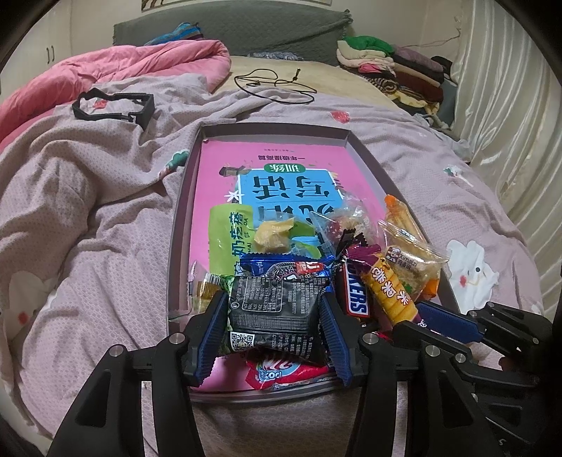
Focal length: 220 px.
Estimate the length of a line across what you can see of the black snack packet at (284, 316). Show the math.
True size ≈ 4.7 cm
Edges: (228, 313), (318, 319)
Size in the image = √((318 − 228)² + (319 − 313)²) = 90 px
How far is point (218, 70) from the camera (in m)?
0.567
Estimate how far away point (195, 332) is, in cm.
8.1
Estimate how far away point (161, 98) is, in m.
0.296
